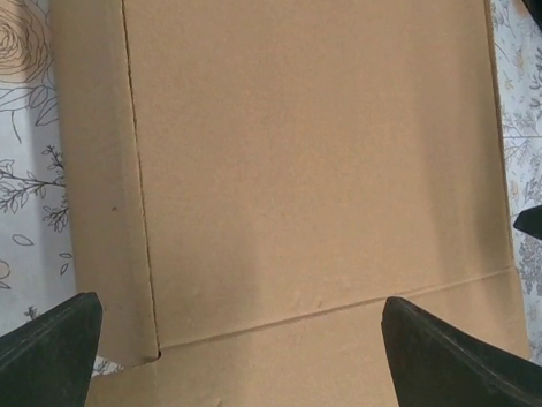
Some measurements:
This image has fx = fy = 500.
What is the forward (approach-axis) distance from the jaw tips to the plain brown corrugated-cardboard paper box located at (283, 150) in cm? 7.5cm
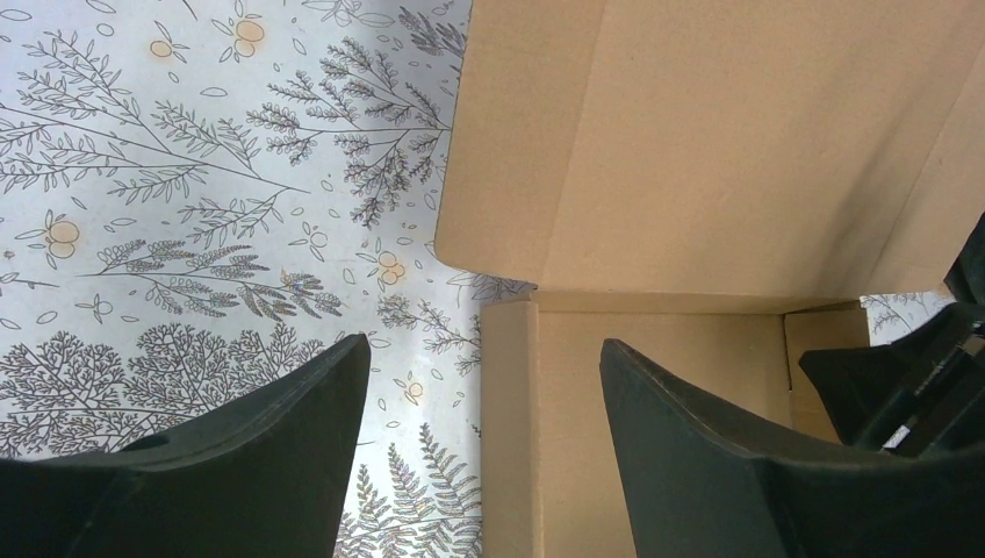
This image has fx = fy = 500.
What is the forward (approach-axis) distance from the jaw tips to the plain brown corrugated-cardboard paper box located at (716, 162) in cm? 11.1cm
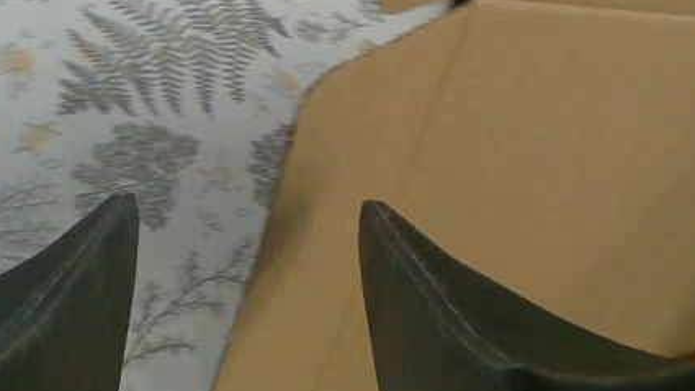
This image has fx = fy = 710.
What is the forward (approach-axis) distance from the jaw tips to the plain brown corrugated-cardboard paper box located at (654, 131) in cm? 6.2cm
